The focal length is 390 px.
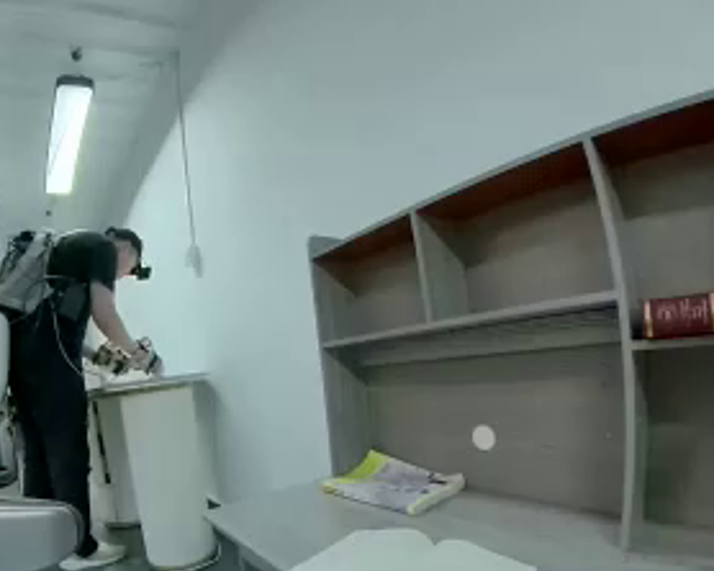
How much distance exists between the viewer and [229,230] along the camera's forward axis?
1.620m

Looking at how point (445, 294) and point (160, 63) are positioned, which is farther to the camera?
point (160, 63)

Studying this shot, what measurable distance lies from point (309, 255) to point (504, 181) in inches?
19.16

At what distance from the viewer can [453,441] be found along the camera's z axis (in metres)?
0.800

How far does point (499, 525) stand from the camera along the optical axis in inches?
21.92

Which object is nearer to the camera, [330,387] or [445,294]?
[445,294]

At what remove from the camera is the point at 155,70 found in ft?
7.541

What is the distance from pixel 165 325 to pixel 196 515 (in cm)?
129.3

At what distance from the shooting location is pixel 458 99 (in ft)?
2.845

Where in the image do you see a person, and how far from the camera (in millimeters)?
(52, 387), 1018 millimeters

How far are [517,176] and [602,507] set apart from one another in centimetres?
56.1

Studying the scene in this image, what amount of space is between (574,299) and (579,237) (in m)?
0.180

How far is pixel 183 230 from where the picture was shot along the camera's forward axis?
2007mm

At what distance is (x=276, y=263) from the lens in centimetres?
135.8

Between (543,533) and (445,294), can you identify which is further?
(445,294)

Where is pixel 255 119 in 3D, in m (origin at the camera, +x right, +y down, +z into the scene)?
(-0.365, -0.654, 1.486)

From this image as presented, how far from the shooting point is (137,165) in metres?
2.679

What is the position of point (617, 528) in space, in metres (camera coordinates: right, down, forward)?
(0.427, 0.339, 0.492)
